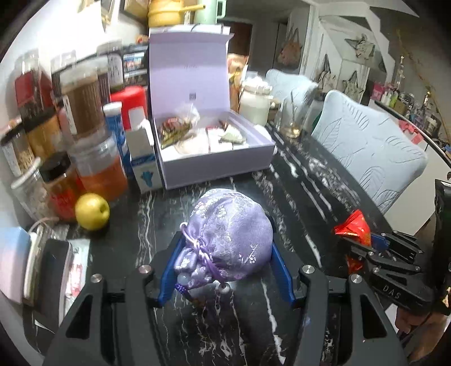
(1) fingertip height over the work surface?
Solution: The fingertips are 9.3cm off the work surface.
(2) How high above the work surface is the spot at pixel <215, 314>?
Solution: Relative to the work surface, the height of the spot at pixel <215, 314> is 0.0cm.
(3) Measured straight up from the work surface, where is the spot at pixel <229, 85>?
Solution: Measured up from the work surface, the spot at pixel <229, 85> is at 12.5cm.
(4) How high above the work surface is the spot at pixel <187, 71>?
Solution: Measured up from the work surface, the spot at pixel <187, 71> is at 16.8cm.
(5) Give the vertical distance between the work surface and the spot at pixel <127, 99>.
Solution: The spot at pixel <127, 99> is 13.7cm above the work surface.
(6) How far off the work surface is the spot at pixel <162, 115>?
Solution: Measured up from the work surface, the spot at pixel <162, 115> is at 5.7cm.
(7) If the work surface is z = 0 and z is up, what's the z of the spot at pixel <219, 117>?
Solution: The spot at pixel <219, 117> is 3.5cm above the work surface.
